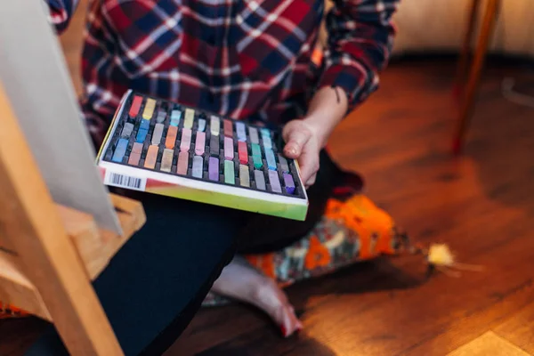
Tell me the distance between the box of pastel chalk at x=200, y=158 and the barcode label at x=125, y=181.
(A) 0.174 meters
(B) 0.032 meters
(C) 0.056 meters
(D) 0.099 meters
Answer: (D) 0.099 meters
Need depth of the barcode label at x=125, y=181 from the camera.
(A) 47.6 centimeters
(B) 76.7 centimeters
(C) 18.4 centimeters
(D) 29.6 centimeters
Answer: (B) 76.7 centimeters
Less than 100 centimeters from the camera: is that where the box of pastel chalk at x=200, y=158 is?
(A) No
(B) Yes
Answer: (B) Yes
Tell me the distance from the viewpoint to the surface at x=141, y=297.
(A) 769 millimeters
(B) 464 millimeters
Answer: (A) 769 millimeters
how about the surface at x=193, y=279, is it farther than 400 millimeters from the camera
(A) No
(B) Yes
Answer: (B) Yes
